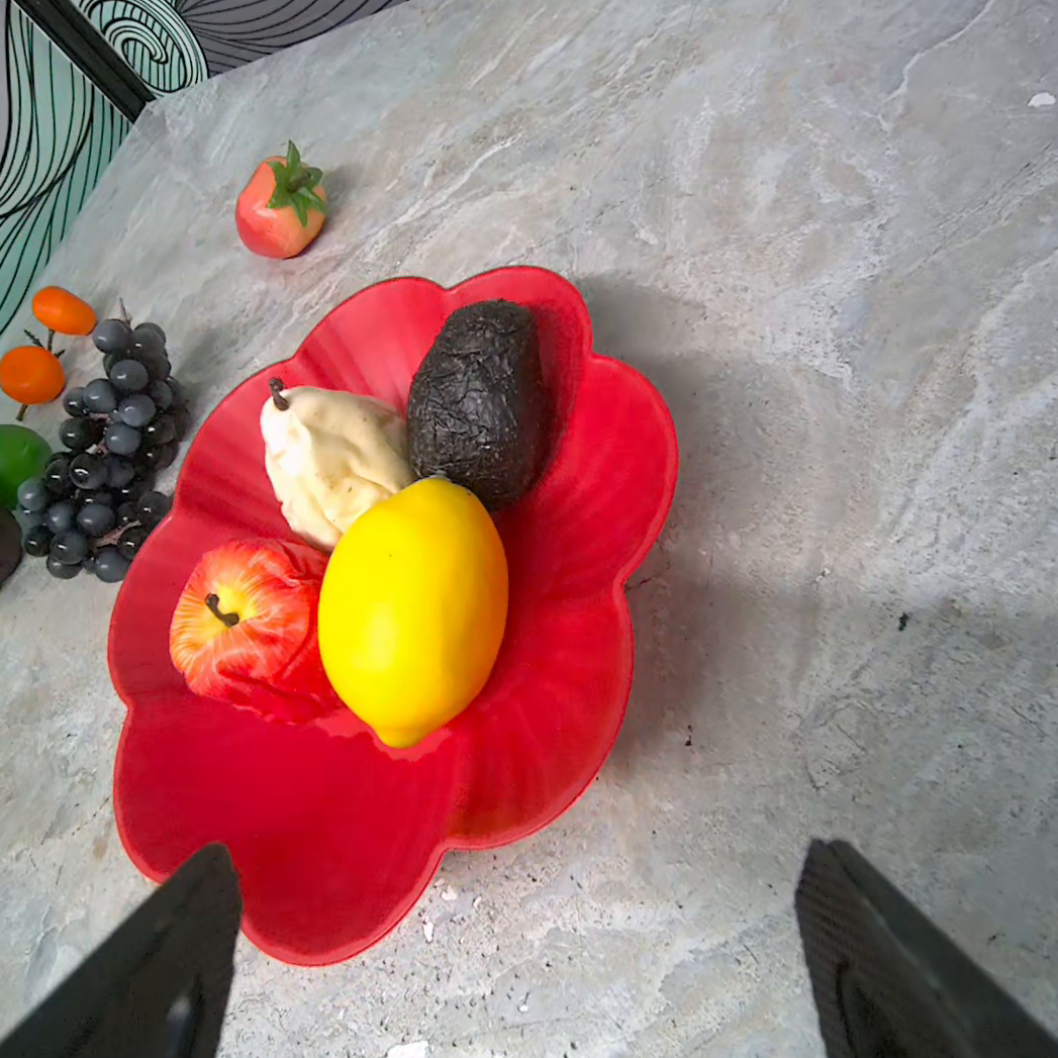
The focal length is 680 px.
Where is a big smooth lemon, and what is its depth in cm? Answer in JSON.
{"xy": [417, 568], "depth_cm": 23.3}
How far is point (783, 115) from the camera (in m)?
0.34
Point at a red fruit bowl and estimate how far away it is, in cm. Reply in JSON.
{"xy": [337, 816], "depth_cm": 24.9}
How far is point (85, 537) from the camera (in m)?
0.39
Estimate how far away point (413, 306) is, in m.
0.32
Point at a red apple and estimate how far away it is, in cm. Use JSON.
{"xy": [249, 602], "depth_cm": 25.3}
